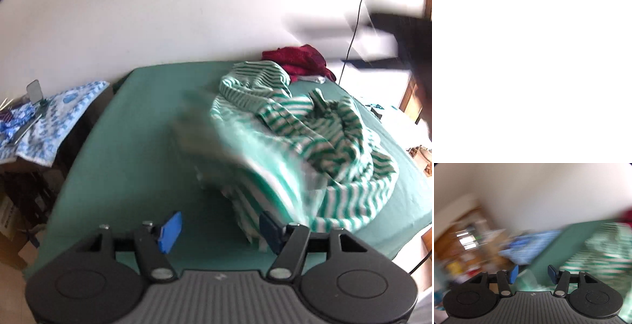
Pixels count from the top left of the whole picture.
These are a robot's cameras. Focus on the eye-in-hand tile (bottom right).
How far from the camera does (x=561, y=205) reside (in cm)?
73.5

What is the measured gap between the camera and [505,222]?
5.296ft

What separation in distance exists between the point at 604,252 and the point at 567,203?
0.525 metres

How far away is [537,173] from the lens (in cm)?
66.0

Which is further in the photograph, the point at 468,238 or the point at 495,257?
the point at 468,238

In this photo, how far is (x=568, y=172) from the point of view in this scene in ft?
1.604

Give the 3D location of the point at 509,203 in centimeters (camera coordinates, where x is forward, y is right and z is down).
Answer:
(120.6, -30.0, -61.0)

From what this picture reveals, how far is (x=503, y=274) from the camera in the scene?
87 millimetres

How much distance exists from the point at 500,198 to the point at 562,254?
50.93 inches

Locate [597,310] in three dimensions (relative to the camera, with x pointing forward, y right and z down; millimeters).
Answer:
(34, 40, 38)

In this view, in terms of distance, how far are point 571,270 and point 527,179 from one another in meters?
0.908

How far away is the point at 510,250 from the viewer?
1.019 m

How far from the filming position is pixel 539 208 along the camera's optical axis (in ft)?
3.020

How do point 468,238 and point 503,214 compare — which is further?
point 468,238

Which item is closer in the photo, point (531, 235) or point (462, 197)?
point (531, 235)

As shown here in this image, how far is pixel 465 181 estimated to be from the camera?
1.408 metres

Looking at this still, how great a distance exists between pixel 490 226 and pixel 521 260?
1822 mm
